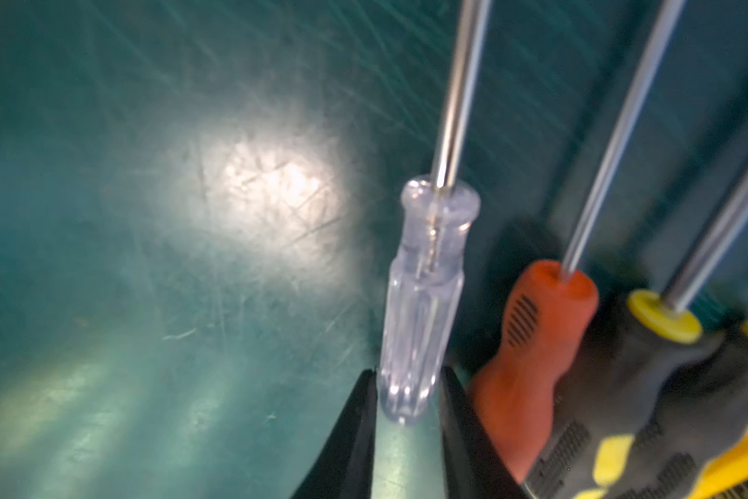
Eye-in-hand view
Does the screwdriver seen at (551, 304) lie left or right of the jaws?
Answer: right
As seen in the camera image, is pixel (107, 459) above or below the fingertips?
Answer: below
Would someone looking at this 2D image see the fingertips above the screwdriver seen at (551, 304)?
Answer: no
